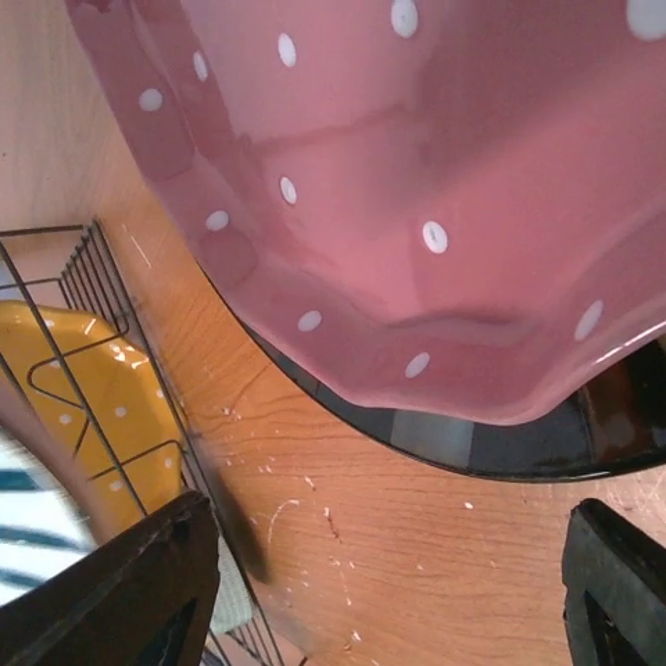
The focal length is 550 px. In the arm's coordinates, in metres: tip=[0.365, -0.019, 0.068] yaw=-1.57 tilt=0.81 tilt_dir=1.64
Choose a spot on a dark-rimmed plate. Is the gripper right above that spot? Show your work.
Dark-rimmed plate: pixel (539, 441)
Spot straight below the gripper: (503, 432)
Error right in the picture ≈ 0.009 m
Error up in the picture ≈ 0.003 m
Picture right, in the arm's axes = (cos(yaw), sin(yaw)) = (cos(-1.57), sin(-1.57)) = (0.001, -1.000)
Picture up, in the arm's axes = (-sin(yaw), cos(yaw)) = (1.000, 0.001)
Move = error right * picture right + error up * picture up = 0.009 * (0.001, -1.000) + 0.003 * (1.000, 0.001) = (0.003, -0.009) m
Target = tip + move = (0.365, -0.019) + (0.003, -0.009) = (0.368, -0.028) m
Length of the move = sqrt(0.003^2 + (-0.009)^2) = 0.009 m
Lined up (within 0.02 m)? 0.009 < 0.02, so yes
